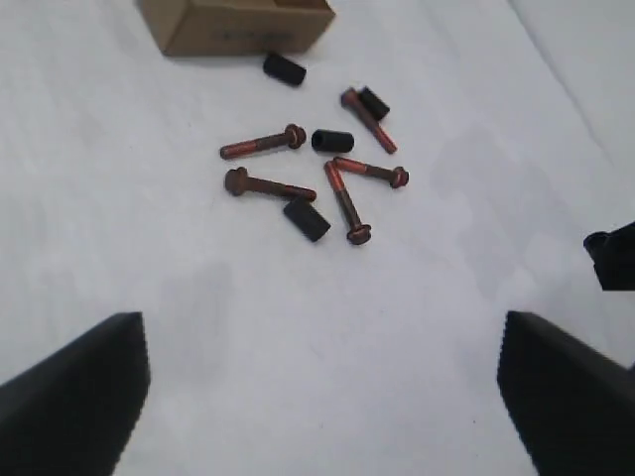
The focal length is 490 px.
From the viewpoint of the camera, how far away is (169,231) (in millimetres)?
279

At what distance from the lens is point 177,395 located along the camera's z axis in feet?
0.798

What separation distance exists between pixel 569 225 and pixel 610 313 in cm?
8.2

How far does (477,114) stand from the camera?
462 mm

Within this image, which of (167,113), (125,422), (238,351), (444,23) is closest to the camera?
(125,422)

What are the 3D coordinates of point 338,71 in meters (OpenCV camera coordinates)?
(0.017, -0.119, 0.404)

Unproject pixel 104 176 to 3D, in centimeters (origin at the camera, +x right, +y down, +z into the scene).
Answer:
(-12.0, -2.3, 27.7)

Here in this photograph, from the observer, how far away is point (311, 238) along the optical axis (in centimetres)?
31.2

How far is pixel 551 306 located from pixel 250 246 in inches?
9.64

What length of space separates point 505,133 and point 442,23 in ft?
0.449

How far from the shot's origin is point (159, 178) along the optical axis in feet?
0.954

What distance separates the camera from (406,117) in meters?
0.415

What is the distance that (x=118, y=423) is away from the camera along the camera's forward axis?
0.342ft

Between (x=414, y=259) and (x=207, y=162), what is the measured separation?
0.516ft

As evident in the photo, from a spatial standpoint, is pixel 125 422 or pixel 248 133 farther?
pixel 248 133

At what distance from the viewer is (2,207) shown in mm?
247

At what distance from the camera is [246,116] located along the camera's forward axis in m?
0.341

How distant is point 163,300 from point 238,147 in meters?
0.109

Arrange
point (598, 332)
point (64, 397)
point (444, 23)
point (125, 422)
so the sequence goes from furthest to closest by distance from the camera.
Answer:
point (444, 23), point (598, 332), point (125, 422), point (64, 397)

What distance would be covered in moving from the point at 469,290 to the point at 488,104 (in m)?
0.209

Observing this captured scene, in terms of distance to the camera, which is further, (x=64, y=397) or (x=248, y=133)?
(x=248, y=133)

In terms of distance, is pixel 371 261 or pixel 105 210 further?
pixel 371 261

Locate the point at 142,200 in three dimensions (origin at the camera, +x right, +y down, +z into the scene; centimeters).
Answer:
(-10.0, -0.9, 28.1)
